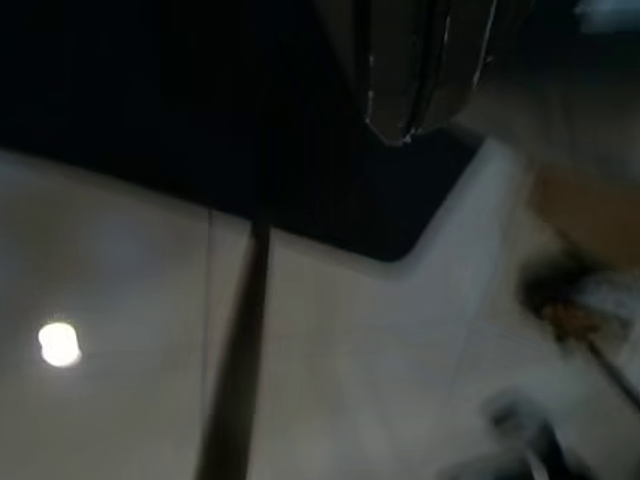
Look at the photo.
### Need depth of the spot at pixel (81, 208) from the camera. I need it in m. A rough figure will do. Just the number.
0.95

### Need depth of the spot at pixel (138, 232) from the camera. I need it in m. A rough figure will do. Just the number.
0.99

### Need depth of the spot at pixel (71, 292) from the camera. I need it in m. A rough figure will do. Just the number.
1.02

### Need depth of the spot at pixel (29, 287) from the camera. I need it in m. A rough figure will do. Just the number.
1.00

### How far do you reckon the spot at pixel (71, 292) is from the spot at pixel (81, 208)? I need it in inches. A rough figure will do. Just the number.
6

